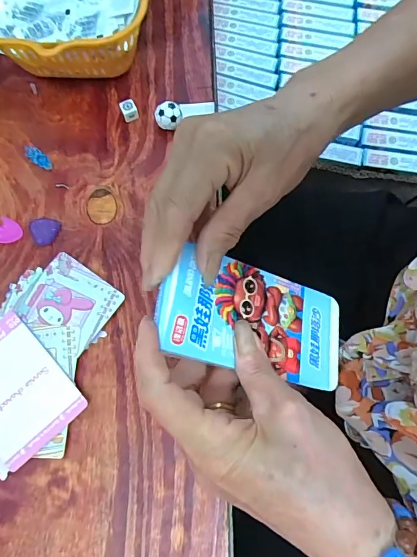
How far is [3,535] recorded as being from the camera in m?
0.261

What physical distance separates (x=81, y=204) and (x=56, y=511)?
221mm

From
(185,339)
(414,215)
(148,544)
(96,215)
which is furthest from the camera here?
(414,215)

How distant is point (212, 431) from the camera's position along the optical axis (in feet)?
0.616

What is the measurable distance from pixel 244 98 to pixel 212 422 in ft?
1.315

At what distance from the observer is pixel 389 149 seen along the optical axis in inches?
17.98

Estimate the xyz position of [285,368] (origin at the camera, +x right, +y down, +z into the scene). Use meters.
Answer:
(0.047, 0.055, 0.246)

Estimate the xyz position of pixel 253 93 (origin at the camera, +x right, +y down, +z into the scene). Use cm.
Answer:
(5.3, -21.7, 47.5)

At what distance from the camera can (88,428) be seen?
0.279 meters

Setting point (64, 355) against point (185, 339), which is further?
point (64, 355)

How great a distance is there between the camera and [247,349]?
8.96 inches

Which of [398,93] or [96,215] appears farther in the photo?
[96,215]

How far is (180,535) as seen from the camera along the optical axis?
261 millimetres

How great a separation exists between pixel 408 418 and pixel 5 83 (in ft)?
1.333

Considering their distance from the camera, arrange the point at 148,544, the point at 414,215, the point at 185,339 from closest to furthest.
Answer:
the point at 185,339 → the point at 148,544 → the point at 414,215

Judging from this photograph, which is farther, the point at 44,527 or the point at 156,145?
the point at 156,145

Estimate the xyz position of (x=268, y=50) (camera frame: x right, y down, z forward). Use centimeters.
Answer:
(7.3, -27.9, 49.3)

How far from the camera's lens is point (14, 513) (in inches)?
10.42

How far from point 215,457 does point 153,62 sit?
0.332m

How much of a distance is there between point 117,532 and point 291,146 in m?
0.262

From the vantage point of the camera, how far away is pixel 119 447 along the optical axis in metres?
0.275

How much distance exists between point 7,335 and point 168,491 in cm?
15.4

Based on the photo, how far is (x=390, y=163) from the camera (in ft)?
1.497
